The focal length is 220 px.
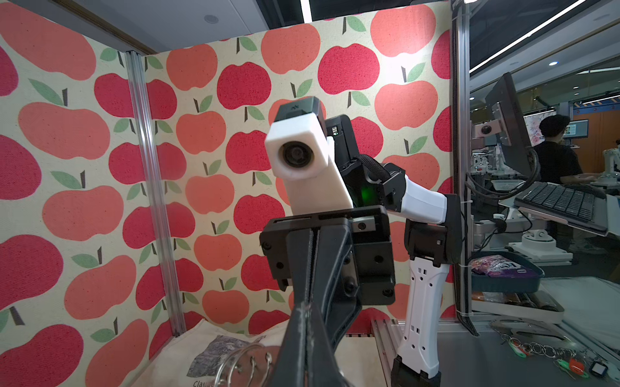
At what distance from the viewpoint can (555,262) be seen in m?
0.960

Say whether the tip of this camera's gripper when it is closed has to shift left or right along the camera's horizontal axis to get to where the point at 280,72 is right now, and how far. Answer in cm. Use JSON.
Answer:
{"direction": "left", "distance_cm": 8.0}

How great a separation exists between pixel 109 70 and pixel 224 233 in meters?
0.600

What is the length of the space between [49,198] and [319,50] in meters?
0.794

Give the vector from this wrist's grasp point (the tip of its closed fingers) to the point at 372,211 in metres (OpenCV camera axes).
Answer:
(0.054, -0.035, 0.076)

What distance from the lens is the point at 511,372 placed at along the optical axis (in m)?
0.542

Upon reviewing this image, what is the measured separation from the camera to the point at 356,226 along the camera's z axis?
16.8 cm

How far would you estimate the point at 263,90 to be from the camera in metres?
0.707

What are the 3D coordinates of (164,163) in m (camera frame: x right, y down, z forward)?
(-0.514, -0.090, 0.790)

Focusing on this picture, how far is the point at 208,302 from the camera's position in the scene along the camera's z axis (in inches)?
32.73

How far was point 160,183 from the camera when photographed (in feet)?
2.605

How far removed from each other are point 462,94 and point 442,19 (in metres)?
0.213

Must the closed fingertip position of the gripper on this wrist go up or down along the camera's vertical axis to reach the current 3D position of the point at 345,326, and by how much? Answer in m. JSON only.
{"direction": "down", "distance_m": 0.034}

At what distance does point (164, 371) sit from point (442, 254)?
70.8cm

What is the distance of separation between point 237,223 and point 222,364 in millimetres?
382

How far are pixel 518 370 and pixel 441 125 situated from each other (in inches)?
24.84

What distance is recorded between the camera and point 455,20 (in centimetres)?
60.2

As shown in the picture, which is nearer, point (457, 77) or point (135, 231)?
point (457, 77)

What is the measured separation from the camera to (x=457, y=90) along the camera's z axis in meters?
0.627

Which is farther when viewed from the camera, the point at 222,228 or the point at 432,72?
the point at 222,228

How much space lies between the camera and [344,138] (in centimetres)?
23.7

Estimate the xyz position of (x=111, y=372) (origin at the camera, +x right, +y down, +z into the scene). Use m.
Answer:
(-0.544, 0.483, 0.608)

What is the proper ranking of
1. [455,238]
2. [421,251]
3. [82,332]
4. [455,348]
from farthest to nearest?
1. [455,348]
2. [82,332]
3. [421,251]
4. [455,238]

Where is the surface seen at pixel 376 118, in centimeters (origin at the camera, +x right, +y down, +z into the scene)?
(22.2, -20.9, 68.0)

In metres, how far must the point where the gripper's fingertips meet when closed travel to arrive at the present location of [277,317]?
0.817

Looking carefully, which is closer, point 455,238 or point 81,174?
point 455,238

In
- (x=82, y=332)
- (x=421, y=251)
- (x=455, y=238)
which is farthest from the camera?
(x=82, y=332)
